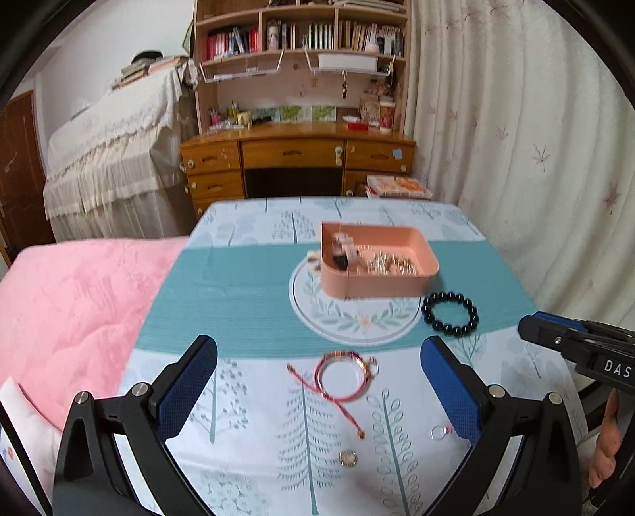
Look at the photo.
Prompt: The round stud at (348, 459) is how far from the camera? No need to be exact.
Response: 0.18 m or so.

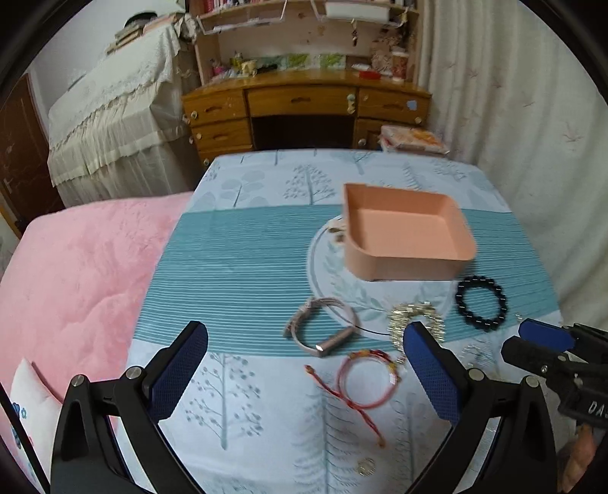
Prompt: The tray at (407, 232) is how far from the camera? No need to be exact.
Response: 0.32 m or so.

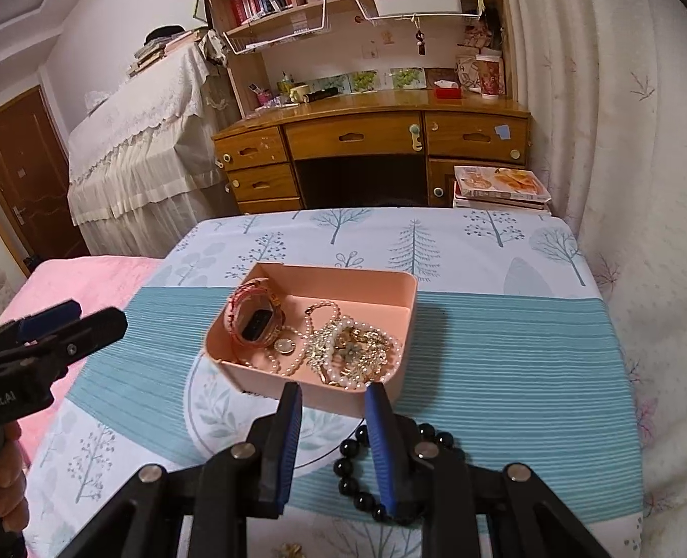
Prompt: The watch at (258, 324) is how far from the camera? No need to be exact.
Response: 0.30 m or so.

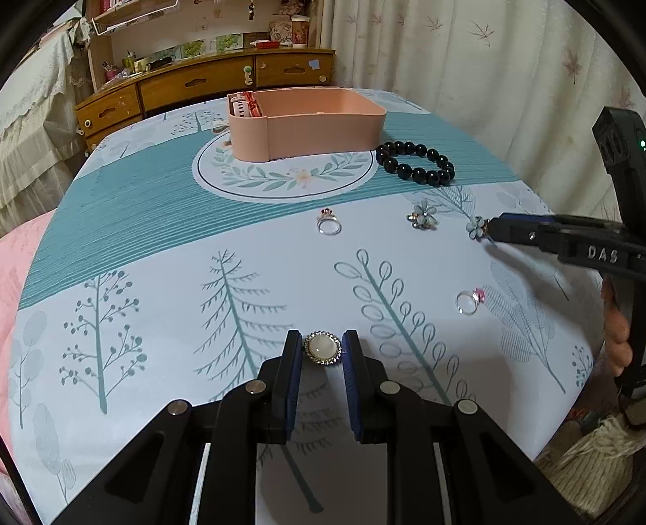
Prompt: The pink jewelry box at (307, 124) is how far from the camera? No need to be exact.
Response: 0.23 m or so.

